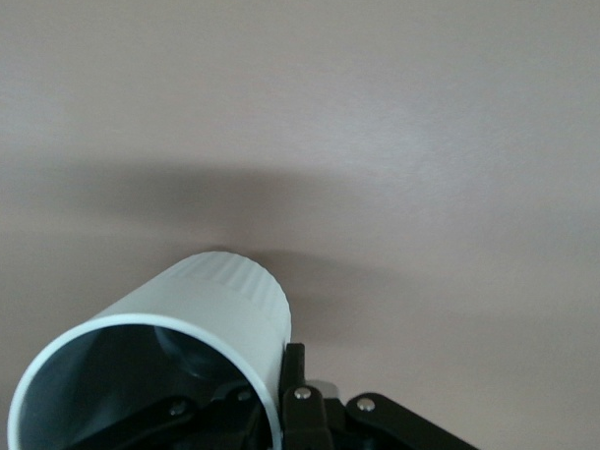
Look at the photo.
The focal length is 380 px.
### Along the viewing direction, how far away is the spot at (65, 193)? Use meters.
0.221m.

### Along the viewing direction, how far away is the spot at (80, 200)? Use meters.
0.222m.

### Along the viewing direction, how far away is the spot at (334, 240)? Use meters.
0.223m.

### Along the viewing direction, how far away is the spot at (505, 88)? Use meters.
0.208m.

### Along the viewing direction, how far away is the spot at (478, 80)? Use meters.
0.207m.

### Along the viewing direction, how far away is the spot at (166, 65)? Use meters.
0.209m.

